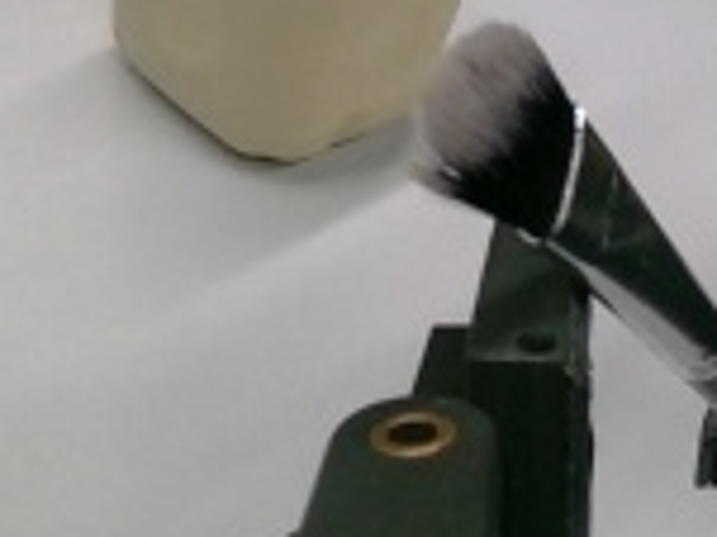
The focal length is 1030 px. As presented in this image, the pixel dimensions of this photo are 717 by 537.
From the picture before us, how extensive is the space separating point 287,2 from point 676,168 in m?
0.168

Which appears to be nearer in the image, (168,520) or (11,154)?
(168,520)

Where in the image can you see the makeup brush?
(586, 201)

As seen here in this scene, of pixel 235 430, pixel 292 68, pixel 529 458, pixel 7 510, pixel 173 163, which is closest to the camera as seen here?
pixel 529 458

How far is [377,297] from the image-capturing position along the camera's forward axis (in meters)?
0.290

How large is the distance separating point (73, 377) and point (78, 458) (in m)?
0.022

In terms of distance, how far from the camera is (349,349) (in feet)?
0.902

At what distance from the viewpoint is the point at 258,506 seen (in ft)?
0.783

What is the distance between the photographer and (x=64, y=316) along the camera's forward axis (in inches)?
10.43

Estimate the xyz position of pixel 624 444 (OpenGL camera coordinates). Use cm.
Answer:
(7.1, -4.7, -27.0)

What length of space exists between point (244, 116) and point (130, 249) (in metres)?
0.049

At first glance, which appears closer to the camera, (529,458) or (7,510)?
(529,458)

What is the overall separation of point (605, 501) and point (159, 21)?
0.181m

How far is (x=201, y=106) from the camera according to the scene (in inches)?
12.28

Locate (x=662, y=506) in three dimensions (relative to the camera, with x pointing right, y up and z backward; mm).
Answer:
(78, -61, -258)

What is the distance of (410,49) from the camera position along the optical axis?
31.2 centimetres

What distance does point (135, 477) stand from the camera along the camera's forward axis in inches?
9.37

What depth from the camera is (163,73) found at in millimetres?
316
